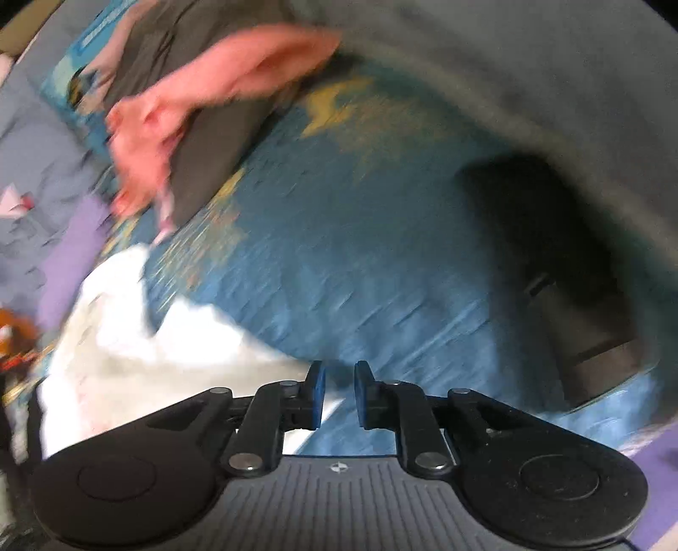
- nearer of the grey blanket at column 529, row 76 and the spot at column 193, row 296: The grey blanket at column 529, row 76
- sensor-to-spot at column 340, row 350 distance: 0.18 meters
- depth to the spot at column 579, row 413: 0.12 meters
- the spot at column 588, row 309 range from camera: 0.13 meters
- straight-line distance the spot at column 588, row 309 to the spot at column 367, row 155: 0.19 meters
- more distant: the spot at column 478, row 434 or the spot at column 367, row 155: The spot at column 367, row 155
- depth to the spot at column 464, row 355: 0.16 meters
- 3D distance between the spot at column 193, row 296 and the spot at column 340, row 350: 0.15 meters
